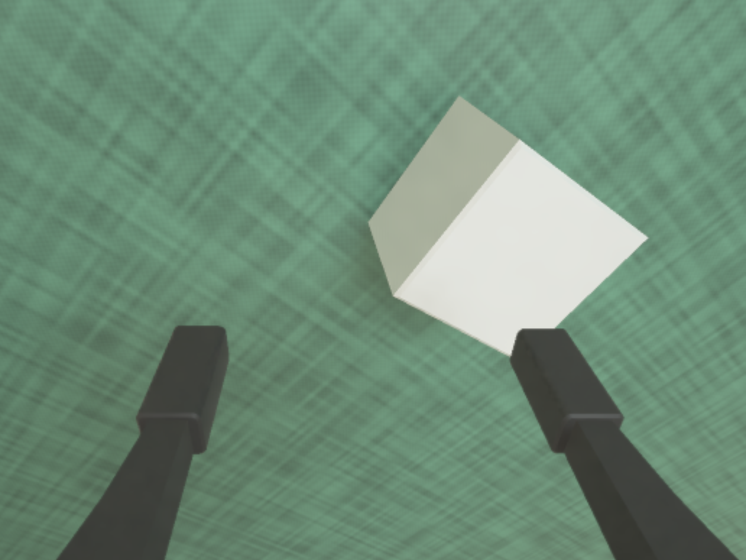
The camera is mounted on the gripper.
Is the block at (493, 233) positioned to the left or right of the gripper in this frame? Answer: Right.
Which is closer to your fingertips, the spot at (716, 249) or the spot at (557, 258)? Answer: The spot at (557, 258).
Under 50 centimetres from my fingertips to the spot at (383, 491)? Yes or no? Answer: Yes.
